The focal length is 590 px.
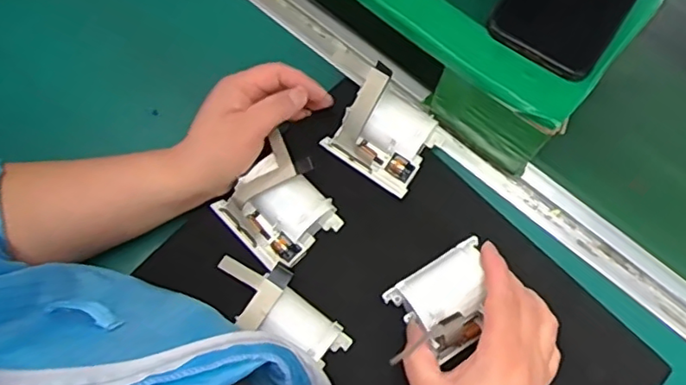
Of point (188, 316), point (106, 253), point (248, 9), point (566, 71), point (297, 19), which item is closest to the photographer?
point (188, 316)

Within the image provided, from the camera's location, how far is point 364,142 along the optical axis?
47.8 cm

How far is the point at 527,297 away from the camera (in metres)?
0.411

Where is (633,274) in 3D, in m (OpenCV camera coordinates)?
(0.239, 0.067, 0.482)

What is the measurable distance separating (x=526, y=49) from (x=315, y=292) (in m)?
0.237

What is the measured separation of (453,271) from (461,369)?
7.1cm

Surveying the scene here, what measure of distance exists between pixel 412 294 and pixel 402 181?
0.097 metres

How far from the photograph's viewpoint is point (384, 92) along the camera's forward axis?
457mm

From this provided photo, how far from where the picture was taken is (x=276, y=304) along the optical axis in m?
0.415

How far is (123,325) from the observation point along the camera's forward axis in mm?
310

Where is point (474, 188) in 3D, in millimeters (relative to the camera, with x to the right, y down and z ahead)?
(110, -3, 490)

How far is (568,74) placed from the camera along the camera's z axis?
41.1 cm

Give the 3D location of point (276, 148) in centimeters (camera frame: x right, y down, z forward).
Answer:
(-5.2, -3.5, 45.7)

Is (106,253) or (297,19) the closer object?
(106,253)

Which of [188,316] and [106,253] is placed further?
[106,253]

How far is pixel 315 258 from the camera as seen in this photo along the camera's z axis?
1.531 ft

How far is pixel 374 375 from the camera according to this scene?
43.9cm

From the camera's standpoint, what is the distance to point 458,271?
42.2 cm

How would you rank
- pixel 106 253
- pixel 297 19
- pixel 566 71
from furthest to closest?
1. pixel 297 19
2. pixel 106 253
3. pixel 566 71

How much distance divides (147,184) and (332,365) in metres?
0.193

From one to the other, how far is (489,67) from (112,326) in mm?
302

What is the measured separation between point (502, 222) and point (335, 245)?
0.459 feet

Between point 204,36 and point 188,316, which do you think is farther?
point 204,36
